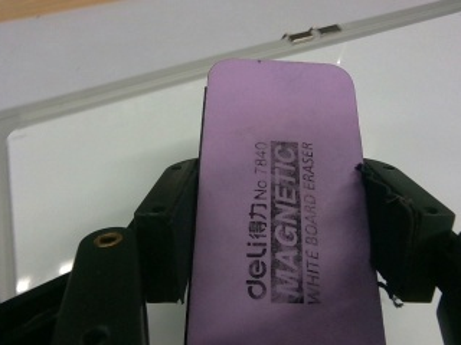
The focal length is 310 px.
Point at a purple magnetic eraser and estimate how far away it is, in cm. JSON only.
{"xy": [284, 291], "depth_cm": 7.5}
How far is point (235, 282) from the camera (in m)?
0.075
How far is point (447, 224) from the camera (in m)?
0.065
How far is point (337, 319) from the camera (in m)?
0.074
